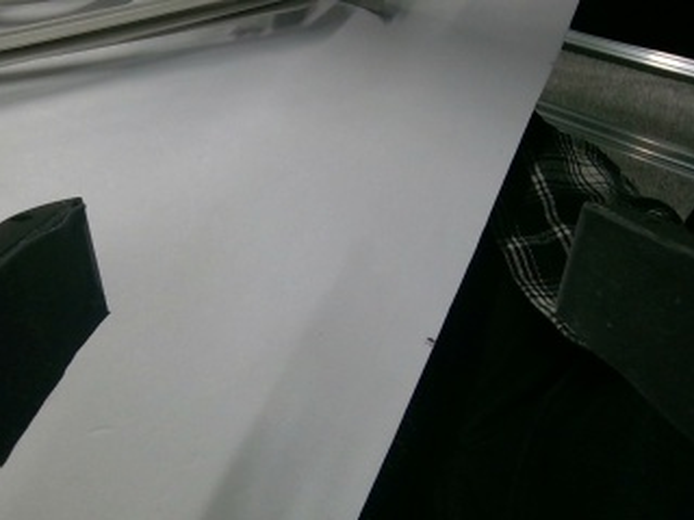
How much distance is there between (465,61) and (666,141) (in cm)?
125.5

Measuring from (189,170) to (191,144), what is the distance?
0.69 inches

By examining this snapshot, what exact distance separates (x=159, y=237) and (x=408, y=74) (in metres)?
0.17

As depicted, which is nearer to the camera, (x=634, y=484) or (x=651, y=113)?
(x=634, y=484)

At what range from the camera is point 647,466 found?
0.607 ft

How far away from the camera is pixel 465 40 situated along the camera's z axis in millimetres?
289

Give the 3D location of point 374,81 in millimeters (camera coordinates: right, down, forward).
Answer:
(14, -98, 260)

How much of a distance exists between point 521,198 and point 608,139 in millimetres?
1130

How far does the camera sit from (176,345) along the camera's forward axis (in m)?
0.17

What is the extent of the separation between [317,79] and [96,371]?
0.18 metres

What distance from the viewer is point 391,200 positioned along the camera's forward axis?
0.703 ft

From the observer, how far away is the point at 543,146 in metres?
0.33

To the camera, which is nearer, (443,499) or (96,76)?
(443,499)

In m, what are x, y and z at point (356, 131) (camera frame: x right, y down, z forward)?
(0.004, -0.065, 0.237)

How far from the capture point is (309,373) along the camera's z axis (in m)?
0.17

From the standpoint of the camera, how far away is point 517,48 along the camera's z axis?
0.29 m

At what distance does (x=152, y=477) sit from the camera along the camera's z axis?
141 millimetres

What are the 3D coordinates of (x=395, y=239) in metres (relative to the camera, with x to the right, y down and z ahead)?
(0.020, -0.009, 0.202)

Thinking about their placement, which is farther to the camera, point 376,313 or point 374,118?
point 374,118

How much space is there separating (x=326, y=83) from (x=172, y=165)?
0.10 meters

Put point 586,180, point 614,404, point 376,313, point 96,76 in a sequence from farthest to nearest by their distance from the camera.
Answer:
point 586,180, point 96,76, point 614,404, point 376,313

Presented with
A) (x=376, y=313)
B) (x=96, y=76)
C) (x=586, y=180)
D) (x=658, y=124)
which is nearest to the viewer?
(x=376, y=313)

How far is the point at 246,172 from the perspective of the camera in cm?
21.5
